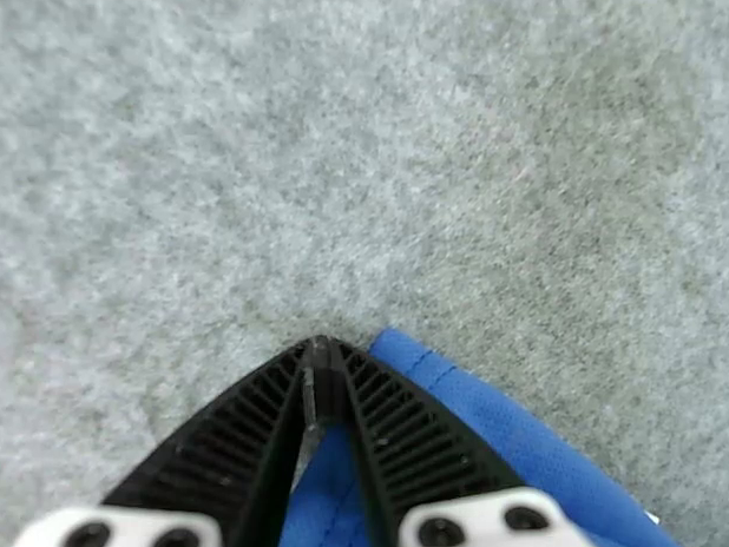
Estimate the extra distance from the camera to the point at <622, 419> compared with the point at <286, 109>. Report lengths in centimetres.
4.1 centimeters farther.
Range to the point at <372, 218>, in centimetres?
11.8 centimeters, roughly.
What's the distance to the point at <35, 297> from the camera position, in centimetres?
The depth is 10.5 centimeters.
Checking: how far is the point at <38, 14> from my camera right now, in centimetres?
9.4 centimeters from the camera.
